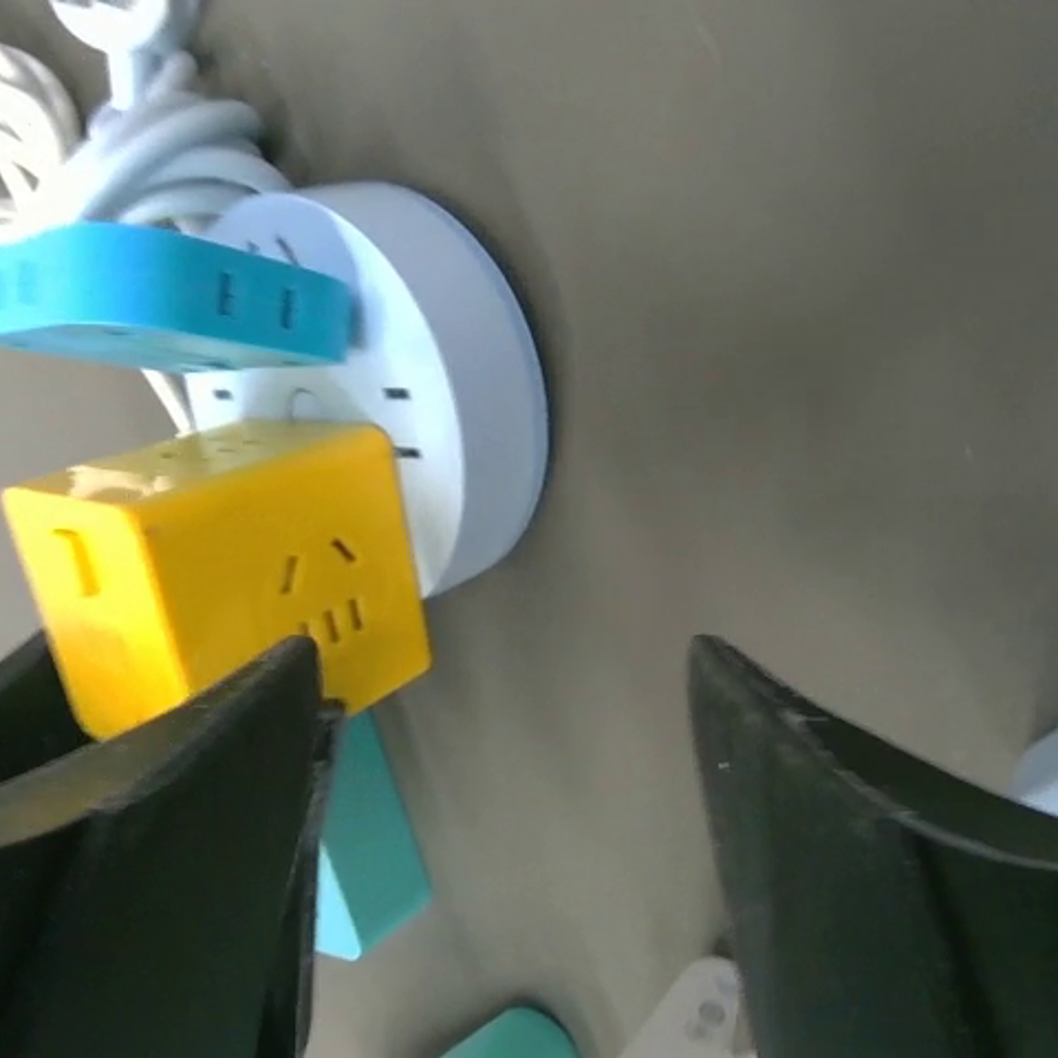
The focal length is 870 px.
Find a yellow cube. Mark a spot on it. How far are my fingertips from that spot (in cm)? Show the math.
Where the fingertips would meet: pixel (502, 653), depth ≈ 14.9 cm
Yellow cube: pixel (175, 556), depth ≈ 15.0 cm
Ahead = object depth − fingertip depth = 15.0 − 14.9 = 0.1 cm
Right of the fingertips ≈ -5.7 cm
Down from the fingertips ≈ -1.7 cm
Total distance = √(ahead² + right² + down²) = √(0.1² + (-5.7)² + (-1.7)²) = 5.9 cm
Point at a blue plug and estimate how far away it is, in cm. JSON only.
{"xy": [159, 298], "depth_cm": 14.4}
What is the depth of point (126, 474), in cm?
16.9
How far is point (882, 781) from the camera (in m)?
0.086
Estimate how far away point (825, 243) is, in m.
0.148
